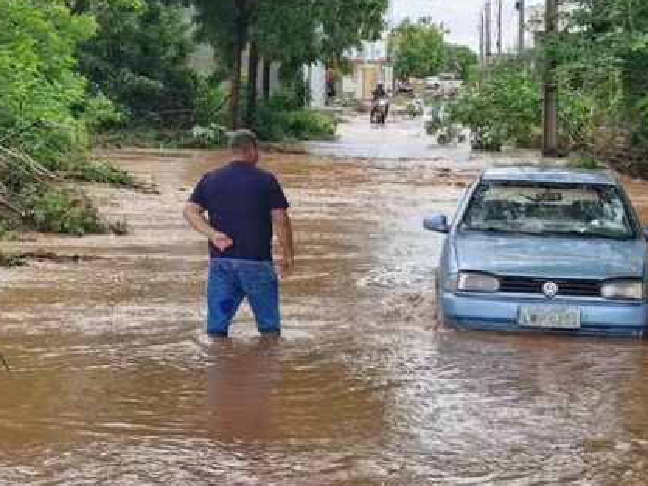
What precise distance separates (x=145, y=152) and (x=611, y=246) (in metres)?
23.7

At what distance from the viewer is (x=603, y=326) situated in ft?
30.5

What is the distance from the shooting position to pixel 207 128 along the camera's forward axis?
119 feet

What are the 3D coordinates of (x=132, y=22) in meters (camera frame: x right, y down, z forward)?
(-5.15, -5.96, 34.86)

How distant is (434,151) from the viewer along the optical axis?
3595 cm

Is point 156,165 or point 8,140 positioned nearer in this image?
point 8,140

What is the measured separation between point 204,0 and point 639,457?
29.4 metres

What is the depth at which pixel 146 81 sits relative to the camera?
35996 mm

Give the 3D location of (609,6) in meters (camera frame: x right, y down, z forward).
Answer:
(6.75, -5.58, 29.91)

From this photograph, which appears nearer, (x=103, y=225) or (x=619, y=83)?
(x=103, y=225)

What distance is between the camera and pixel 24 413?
740cm

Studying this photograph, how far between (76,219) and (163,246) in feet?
4.27

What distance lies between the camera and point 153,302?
11175 millimetres

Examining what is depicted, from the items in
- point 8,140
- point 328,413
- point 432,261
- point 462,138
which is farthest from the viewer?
point 462,138

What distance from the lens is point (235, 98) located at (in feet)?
117

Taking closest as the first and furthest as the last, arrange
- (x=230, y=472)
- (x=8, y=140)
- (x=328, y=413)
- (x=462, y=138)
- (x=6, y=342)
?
(x=230, y=472) → (x=328, y=413) → (x=6, y=342) → (x=8, y=140) → (x=462, y=138)

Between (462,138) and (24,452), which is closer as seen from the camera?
(24,452)

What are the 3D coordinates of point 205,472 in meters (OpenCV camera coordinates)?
(-0.57, 1.11, 6.26)

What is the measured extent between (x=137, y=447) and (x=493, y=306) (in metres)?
3.49

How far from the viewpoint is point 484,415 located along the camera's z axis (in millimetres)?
7452

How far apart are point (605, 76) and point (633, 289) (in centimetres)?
1933

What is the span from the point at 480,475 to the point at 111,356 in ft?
11.8

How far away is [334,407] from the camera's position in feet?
25.2
